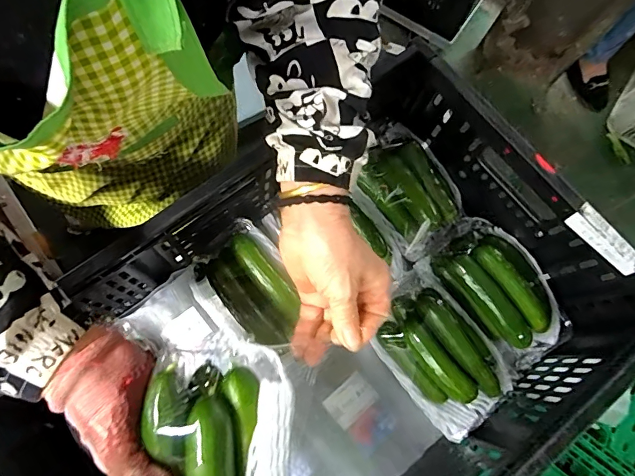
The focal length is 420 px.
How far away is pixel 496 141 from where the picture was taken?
1.558 feet

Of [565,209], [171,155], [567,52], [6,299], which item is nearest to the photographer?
[6,299]

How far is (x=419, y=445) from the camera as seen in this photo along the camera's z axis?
0.523 metres

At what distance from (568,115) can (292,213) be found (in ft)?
4.941

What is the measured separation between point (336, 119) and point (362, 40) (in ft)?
0.191

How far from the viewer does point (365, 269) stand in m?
0.339

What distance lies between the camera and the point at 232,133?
562mm

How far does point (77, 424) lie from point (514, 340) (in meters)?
0.450

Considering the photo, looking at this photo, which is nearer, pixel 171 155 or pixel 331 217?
pixel 331 217

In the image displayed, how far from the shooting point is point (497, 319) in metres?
0.509

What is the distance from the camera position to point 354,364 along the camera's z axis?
0.529 metres

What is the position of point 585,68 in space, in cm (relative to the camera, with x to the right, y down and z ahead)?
(87.1, -55.4, 146.1)

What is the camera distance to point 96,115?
0.818 feet

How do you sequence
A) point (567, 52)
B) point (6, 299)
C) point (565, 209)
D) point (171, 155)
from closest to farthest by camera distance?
point (6, 299) → point (565, 209) → point (171, 155) → point (567, 52)

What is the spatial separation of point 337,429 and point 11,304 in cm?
38.4

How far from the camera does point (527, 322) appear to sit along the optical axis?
1.650 ft

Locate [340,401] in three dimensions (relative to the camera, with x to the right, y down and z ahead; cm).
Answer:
(2.6, 19.0, 49.6)

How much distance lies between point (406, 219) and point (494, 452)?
0.267 m

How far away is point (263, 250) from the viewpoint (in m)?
0.495

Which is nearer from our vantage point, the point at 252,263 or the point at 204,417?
the point at 204,417

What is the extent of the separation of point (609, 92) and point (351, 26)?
1562mm

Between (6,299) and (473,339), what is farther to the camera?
(473,339)

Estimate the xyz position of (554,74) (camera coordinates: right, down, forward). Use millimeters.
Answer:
(769, -536, 1451)
